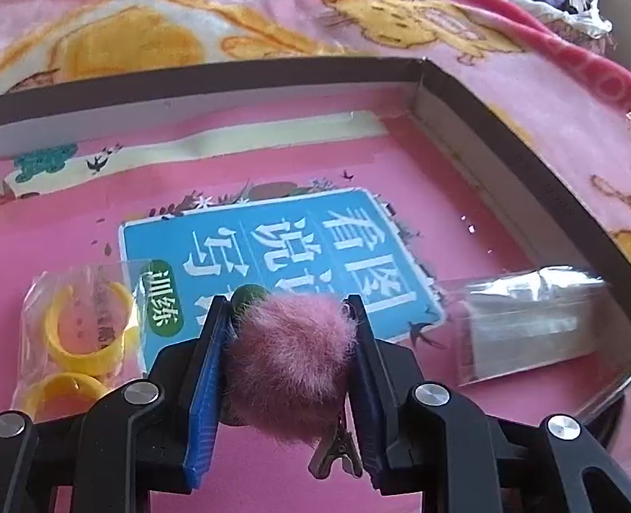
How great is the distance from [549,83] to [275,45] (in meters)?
0.27

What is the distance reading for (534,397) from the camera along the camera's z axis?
16.1 cm

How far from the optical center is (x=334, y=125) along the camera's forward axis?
0.26 meters

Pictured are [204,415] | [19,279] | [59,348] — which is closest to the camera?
[204,415]

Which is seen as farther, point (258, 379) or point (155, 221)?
point (155, 221)

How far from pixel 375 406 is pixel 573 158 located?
287 millimetres

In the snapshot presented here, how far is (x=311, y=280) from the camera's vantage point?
18.0 cm

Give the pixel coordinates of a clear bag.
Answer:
(523, 322)

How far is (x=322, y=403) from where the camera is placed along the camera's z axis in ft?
0.31

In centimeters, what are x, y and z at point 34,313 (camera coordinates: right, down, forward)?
(-9.8, 2.3, 13.3)

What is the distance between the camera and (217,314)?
106mm

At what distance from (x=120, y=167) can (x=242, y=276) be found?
3.57 inches

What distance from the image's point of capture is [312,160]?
232mm

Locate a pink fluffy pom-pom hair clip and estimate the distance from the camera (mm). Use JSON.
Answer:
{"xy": [289, 358], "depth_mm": 95}

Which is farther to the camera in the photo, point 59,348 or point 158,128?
point 158,128

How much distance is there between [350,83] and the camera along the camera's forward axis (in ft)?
0.85

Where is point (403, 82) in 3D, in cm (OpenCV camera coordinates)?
(5.9, -11.2, 27.0)

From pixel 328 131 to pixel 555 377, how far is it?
180mm

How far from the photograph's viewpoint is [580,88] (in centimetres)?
37.6

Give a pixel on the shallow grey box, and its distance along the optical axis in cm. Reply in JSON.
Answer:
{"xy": [177, 84], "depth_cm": 21.8}
